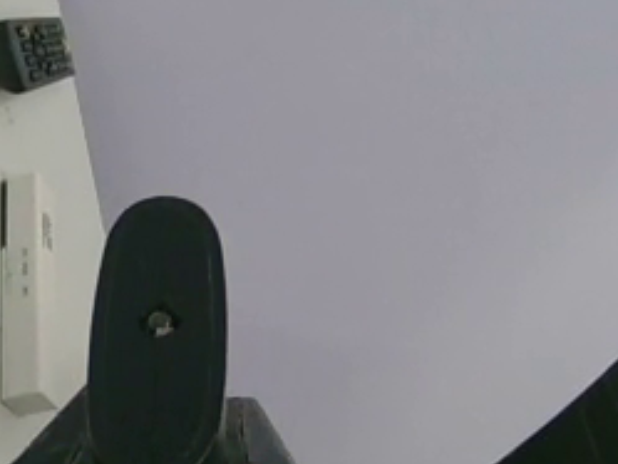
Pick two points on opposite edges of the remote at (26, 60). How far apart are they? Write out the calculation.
Real size ≈ 4.4 cm
Endpoints: (17, 21), (34, 89)
Size in the image = √((34 - 17)² + (89 - 21)²) = 70 px
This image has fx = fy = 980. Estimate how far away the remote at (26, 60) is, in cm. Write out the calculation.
Depth = focal length · real size / size in the image = 980 · 4.4 / 70 = 61.6 cm
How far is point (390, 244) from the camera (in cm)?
83.1
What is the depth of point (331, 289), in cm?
83.9
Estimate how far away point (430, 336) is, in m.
0.83
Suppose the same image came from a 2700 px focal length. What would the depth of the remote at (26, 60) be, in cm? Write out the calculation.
Depth = focal length · real size / size in the image = 2700 · 4.4 / 70 = 169.7 cm
